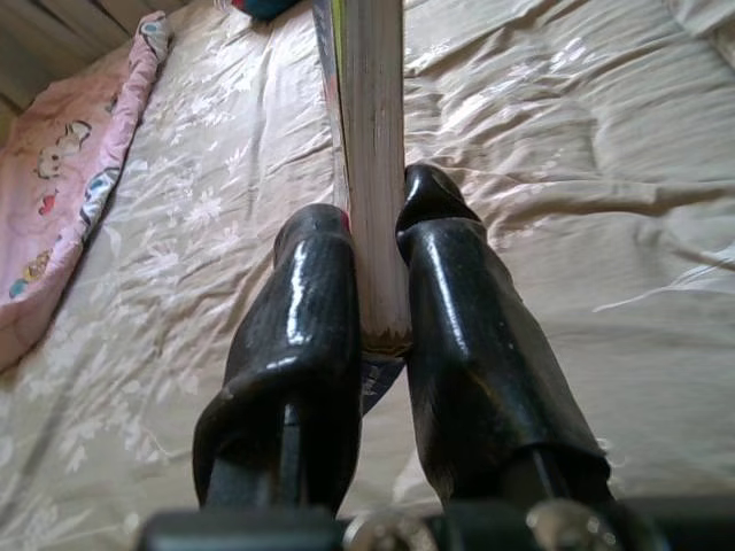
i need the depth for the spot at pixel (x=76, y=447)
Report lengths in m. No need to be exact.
0.56 meters
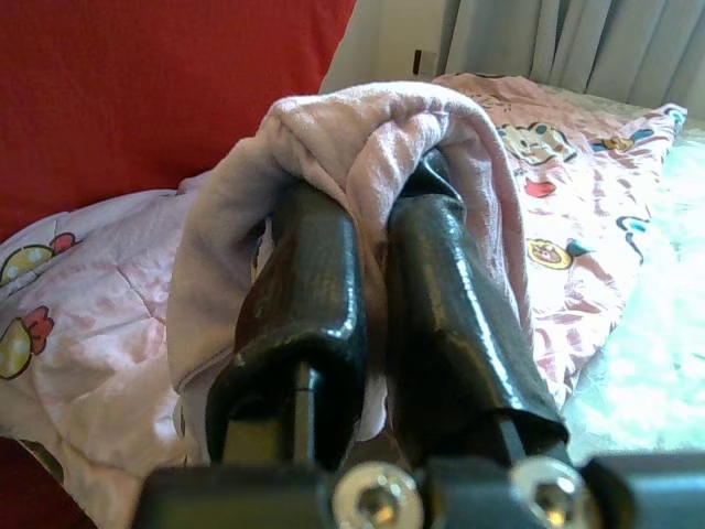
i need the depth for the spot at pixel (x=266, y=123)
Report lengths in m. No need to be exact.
0.08 meters
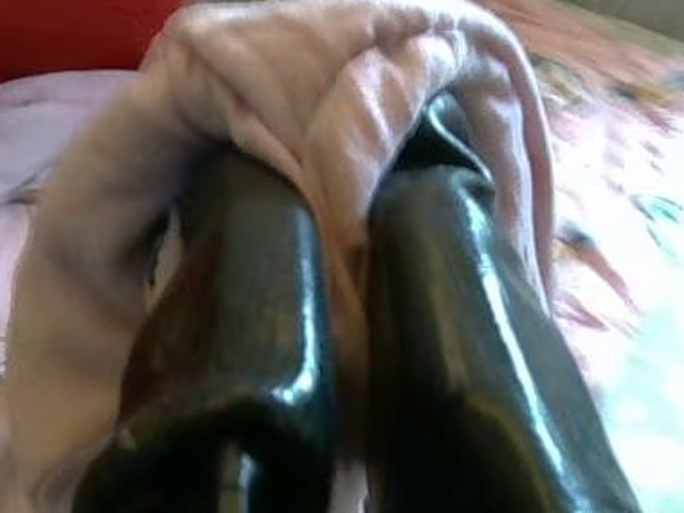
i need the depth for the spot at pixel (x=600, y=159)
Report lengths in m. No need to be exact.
0.94 meters
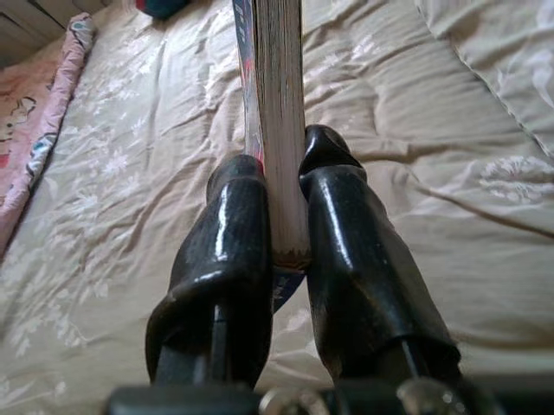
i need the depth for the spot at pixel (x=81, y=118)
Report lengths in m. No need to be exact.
0.94 meters
